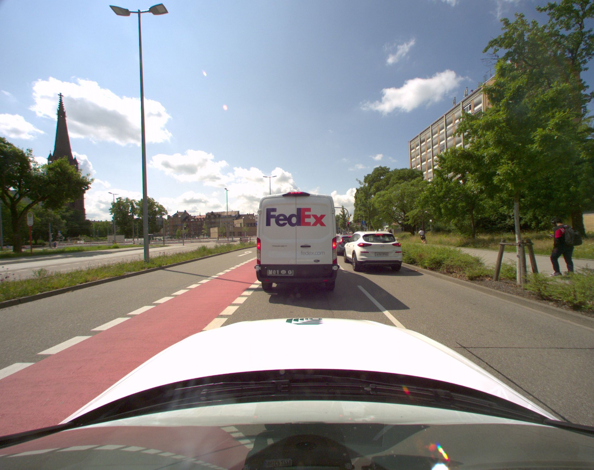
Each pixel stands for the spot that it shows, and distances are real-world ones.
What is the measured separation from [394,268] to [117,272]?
10.4 meters

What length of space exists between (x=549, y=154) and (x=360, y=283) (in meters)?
5.56

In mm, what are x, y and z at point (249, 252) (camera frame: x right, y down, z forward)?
(-4322, 1581, 18765)

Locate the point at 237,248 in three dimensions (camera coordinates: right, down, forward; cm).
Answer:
(-618, 145, 2160)

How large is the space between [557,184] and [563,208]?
1.67 meters

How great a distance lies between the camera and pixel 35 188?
69.1ft

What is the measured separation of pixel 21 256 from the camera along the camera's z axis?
17848 mm

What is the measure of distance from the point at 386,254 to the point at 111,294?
8.67 meters

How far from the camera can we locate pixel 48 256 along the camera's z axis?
60.3ft

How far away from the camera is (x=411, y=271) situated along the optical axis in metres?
9.05

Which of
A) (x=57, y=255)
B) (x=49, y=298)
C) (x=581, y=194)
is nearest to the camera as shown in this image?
(x=49, y=298)

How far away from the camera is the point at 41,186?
21497 mm

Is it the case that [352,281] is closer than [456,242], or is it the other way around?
[352,281]

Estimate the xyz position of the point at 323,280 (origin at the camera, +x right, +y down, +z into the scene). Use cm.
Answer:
(52, 107, 517)

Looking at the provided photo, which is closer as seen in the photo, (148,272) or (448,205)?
(148,272)

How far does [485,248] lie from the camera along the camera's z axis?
46.5 ft

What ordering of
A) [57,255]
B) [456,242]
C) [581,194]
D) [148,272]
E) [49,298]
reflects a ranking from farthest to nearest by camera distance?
1. [57,255]
2. [456,242]
3. [581,194]
4. [148,272]
5. [49,298]

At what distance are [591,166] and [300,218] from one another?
17.2 meters

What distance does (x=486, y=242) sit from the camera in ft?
50.5

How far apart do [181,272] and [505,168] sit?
36.6 feet

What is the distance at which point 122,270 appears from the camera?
8745mm

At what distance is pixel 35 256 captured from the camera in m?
18.6

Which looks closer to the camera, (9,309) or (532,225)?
(9,309)
